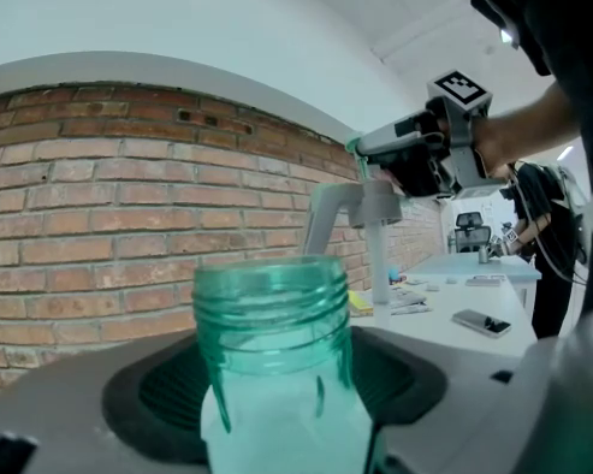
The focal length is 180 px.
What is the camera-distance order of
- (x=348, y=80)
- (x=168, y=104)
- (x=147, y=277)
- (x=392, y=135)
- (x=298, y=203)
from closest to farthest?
(x=392, y=135) → (x=147, y=277) → (x=168, y=104) → (x=298, y=203) → (x=348, y=80)

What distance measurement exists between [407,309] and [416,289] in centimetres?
27.4

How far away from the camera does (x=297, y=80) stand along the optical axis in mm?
469

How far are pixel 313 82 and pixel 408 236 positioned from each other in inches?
46.29

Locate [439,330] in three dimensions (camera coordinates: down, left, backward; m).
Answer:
(0.225, -0.353, -0.355)

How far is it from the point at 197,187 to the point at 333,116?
0.499m

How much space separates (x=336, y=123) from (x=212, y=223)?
54.1 cm

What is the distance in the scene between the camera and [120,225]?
28.7 cm

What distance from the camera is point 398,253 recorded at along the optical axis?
108.9cm

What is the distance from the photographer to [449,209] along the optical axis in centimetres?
219.2

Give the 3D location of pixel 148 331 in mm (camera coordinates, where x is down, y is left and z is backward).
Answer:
(206, 316, -294)

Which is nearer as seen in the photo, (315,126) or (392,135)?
(392,135)

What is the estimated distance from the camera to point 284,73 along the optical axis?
0.437 meters

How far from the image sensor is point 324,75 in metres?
0.570

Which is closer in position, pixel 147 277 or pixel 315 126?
pixel 147 277

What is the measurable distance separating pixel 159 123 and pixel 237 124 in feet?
0.737

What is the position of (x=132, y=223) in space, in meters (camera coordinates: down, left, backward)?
(-0.031, 0.349, -0.304)

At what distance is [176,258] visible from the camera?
0.357 meters

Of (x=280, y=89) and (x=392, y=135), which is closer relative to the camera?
(x=392, y=135)

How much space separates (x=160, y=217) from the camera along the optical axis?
343 mm

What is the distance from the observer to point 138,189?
1.035ft

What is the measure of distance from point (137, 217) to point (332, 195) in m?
0.400

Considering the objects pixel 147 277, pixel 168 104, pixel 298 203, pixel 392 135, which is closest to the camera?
pixel 392 135
